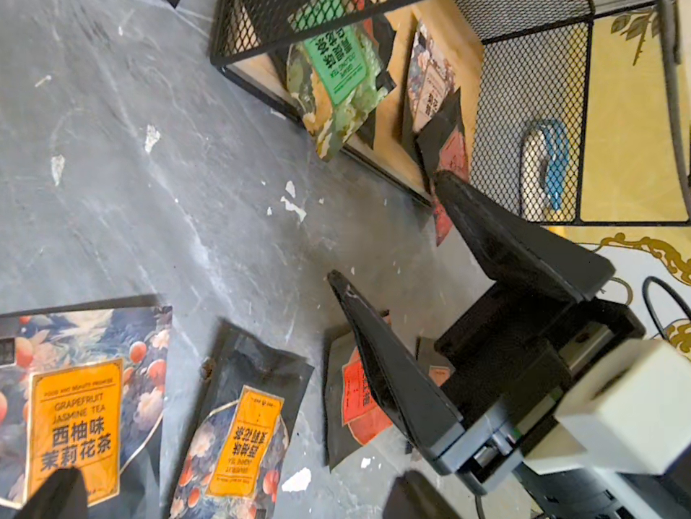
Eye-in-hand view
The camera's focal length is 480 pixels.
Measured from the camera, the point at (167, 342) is 20.4 centimeters away.
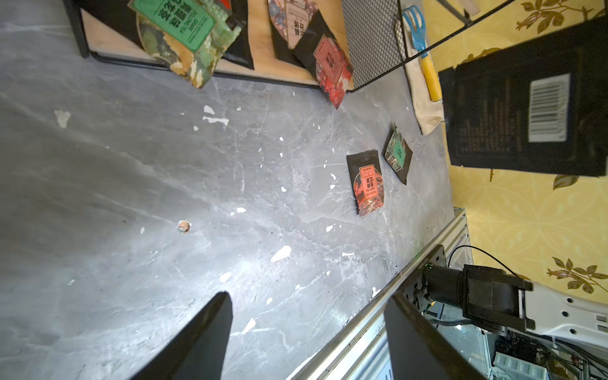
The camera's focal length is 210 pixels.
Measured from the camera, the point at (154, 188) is 17.1 centimeters away.
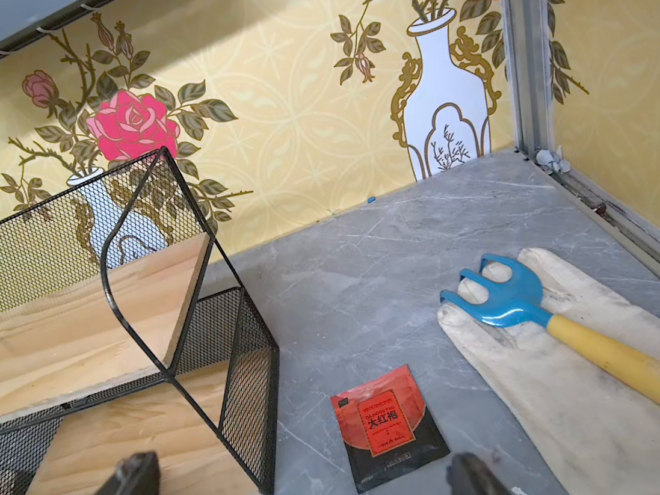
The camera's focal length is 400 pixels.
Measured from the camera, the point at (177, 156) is 60.4 centimeters away.
